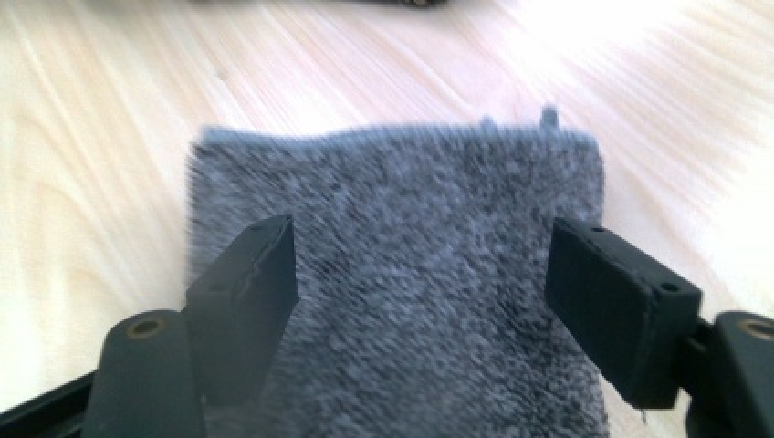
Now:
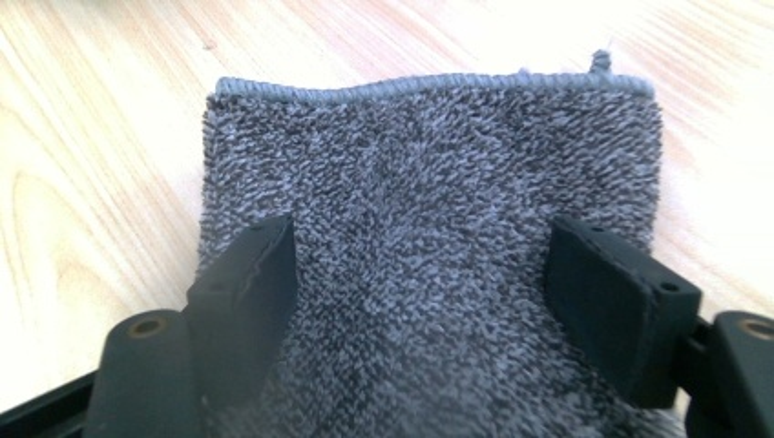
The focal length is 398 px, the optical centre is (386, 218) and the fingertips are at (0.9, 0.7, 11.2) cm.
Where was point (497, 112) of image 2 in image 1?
[457, 161]
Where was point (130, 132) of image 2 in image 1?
[143, 152]
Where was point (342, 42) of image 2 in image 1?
[345, 79]
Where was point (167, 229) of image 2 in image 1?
[169, 246]
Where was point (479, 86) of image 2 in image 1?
[441, 138]
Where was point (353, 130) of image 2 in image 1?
[328, 176]
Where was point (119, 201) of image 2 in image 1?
[128, 217]
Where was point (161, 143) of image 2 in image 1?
[171, 164]
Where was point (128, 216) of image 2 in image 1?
[135, 231]
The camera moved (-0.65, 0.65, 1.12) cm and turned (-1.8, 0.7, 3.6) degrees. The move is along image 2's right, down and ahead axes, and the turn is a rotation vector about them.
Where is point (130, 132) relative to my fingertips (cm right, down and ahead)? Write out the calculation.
Same point in image 1: (143, 152)
Lens distortion: small
With the camera's turn undone = (143, 152) rotated by (1.8, -0.7, -3.6) degrees = (131, 154)
Parallax in y = 154 − 132 = 22 px
Pixels from centre = 154 − 218 = -64 px
Depth = (focal length × move down − pixels from centre × move ahead) ÷ parallax = (398 × 0.65 − (-64) × 1.12) ÷ 22 = (258.7 − (-71.68)) ÷ 22 = 330.38 ÷ 22 = 15.0 cm
Right of the camera = (x − centre x) × depth ÷ focal length = (130 − 386) × 15.0 ÷ 398 = -9.6 cm
Down from the camera = (y − centre y) × depth ÷ focal length = (132 − 218) × 15.0 ÷ 398 = -3.2 cm
From the fingertips = (right, down, depth) − fingertips = (-9.6, -3.2, 15.0) − (0.9, 0.7, 11.2) = (-10.5, -3.9, 3.8) cm
Would closing now pinch that exact spot? no
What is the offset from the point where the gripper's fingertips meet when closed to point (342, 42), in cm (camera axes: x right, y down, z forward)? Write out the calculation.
Same point in image 1: (345, 79)
Lens distortion: small
With the camera's turn undone = (345, 79) rotated by (1.8, -0.7, -3.6) degrees = (330, 68)
Parallax in y = 68 − 42 = 26 px
Pixels from centre = 68 − 218 = -150 px
Depth = (focal length × move down − pixels from centre × move ahead) ÷ parallax = (398 × 0.65 − (-150) × 1.12) ÷ 26 = (258.7 − (-168)) ÷ 26 = 426.7 ÷ 26 = 16.4 cm
Right of the camera = (x − centre x) × depth ÷ focal length = (342 − 386) × 16.4 ÷ 398 = -1.8 cm
Down from the camera = (y − centre y) × depth ÷ focal length = (42 − 218) × 16.4 ÷ 398 = -7.3 cm
From the fingertips = (right, down, depth) − fingertips = (-1.8, -7.3, 16.4) − (0.9, 0.7, 11.2) = (-2.7, -8.0, 5.2) cm
Would closing now pinch that exact spot? no
